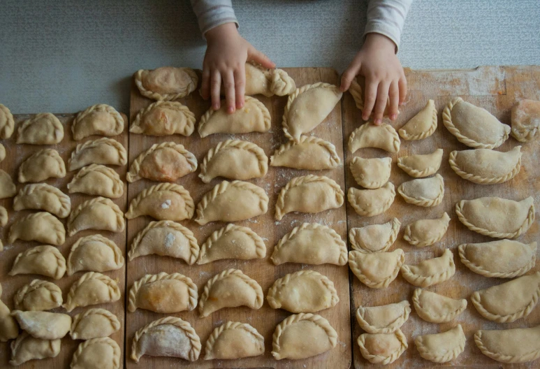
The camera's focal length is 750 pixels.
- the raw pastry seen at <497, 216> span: 103mm.
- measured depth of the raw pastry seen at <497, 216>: 986mm.
